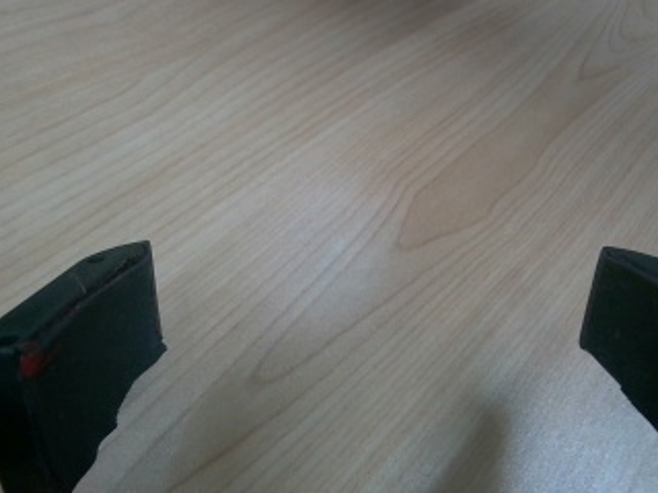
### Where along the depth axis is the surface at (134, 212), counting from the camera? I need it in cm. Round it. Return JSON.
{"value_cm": 14}

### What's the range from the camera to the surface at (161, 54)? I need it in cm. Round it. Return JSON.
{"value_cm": 20}

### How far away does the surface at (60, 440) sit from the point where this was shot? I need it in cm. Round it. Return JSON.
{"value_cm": 6}

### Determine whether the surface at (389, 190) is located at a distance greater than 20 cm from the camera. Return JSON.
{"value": false}

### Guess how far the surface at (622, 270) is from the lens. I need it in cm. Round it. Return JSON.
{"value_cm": 8}

